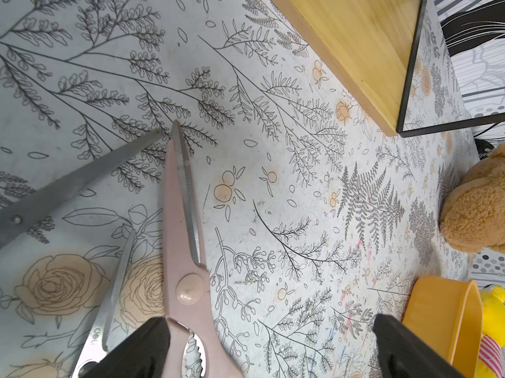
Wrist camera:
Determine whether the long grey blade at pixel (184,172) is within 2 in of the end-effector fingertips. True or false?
False.

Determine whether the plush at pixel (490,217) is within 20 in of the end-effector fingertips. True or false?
True.

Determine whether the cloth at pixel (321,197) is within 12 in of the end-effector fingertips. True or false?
True.

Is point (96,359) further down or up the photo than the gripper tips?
Down.

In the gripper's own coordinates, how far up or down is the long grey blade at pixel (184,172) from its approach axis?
Up 1.7 in.

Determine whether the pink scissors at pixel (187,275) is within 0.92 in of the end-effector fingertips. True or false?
False.

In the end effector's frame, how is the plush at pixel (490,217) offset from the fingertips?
Right 13.6 in, down 3.6 in, forward 9.1 in.

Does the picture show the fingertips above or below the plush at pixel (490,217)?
Below.

